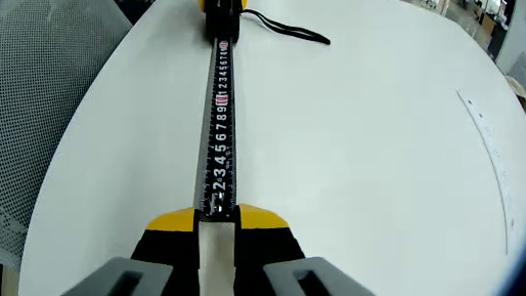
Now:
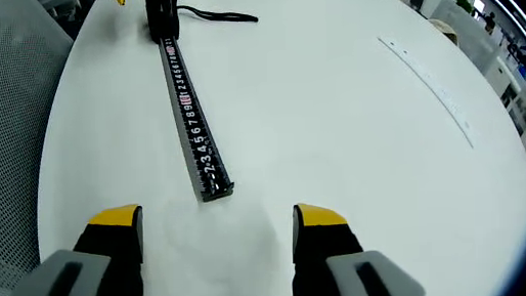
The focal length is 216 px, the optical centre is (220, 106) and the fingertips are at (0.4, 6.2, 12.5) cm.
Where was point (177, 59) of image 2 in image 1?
[227, 56]
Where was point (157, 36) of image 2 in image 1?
[212, 34]
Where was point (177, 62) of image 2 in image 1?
[226, 59]
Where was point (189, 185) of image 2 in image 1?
[192, 197]
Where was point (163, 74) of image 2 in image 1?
[207, 70]
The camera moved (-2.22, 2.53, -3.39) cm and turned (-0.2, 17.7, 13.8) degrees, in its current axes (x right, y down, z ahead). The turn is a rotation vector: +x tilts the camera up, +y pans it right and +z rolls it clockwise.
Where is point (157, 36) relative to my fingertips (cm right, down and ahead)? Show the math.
Same point in image 1: (212, 34)
Lens distortion: too large to triangulate
Depth by eye ~ 29.8 cm
Right of the camera ~ -9.3 cm
Down from the camera ~ -10.3 cm
Offset = (right, down, depth) - fingertips = (-9.3, -10.3, 29.8) - (0.4, 6.2, 12.5) = (-9.7, -16.5, 17.3) cm
Would closing now pinch that exact spot? no
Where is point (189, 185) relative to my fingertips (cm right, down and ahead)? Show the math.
Same point in image 1: (192, 197)
Lens distortion: too large to triangulate
Depth by eye ~ 16.7 cm
Right of the camera ~ -2.5 cm
Down from the camera ~ 6.5 cm
Offset = (right, down, depth) - fingertips = (-2.5, 6.5, 16.7) - (0.4, 6.2, 12.5) = (-2.9, 0.3, 4.2) cm
Would closing now pinch that exact spot? no
